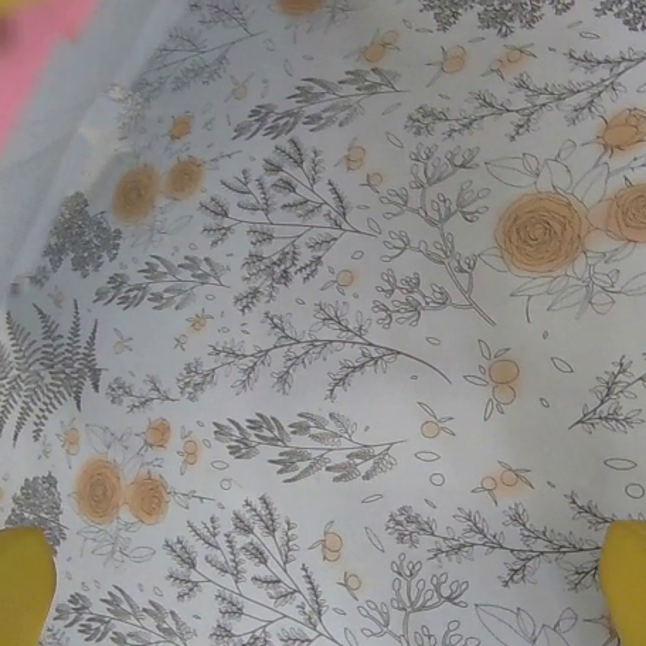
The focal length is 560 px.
How far is the table cover at (359, 354) from the end of the gripper fingers?
=> roughly 190 mm
